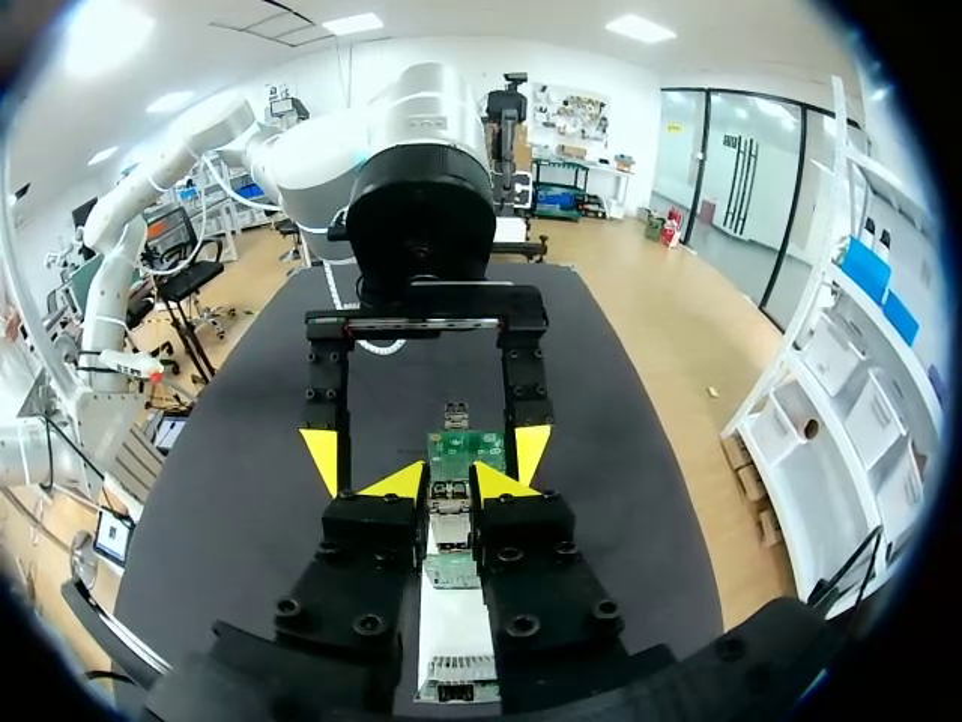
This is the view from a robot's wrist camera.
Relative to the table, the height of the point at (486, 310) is 8 inches.
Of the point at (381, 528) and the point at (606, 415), the point at (381, 528) is higher.
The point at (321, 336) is 8 inches above the table.
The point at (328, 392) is 7 inches above the table.
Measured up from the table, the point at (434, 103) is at 13 inches.
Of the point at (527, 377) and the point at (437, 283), the point at (527, 377) is lower.
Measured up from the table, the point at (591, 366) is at 0 inches.
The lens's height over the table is 12 inches.
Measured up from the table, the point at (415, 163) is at 11 inches.
